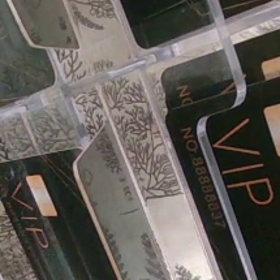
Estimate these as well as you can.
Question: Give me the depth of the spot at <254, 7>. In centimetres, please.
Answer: 9.6 centimetres.

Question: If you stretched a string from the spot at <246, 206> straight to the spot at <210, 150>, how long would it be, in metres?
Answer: 0.014 metres.

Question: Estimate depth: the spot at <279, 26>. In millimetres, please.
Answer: 95 millimetres.

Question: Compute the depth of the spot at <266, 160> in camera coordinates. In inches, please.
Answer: 4.1 inches.

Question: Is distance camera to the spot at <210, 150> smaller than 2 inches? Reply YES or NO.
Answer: NO.

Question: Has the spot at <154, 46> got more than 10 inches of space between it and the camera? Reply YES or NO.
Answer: NO.

